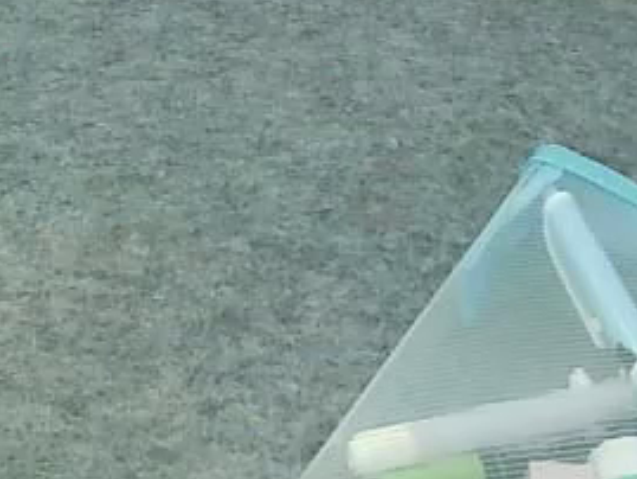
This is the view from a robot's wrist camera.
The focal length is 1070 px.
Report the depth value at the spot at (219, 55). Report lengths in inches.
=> Roughly 14.5 in.
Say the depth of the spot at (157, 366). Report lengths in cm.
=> About 27.5 cm from the camera.
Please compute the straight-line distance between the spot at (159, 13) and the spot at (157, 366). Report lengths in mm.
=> Close to 153 mm.
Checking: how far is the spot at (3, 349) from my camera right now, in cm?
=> Approximately 27.5 cm.
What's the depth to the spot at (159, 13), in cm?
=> The depth is 38.0 cm.
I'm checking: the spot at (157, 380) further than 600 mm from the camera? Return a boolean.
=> false
